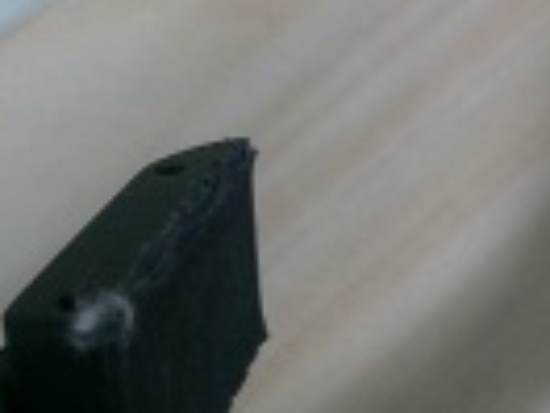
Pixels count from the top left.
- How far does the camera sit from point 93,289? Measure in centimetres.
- 7.1 cm
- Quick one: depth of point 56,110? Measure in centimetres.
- 16.0 cm
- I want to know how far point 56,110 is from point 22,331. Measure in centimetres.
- 9.5 cm
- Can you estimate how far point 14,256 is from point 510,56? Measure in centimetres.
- 9.0 cm
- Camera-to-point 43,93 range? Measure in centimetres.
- 16.1 cm
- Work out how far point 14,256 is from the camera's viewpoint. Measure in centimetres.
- 15.4 cm
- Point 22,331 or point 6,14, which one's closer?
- point 22,331
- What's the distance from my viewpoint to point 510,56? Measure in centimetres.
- 16.2 cm
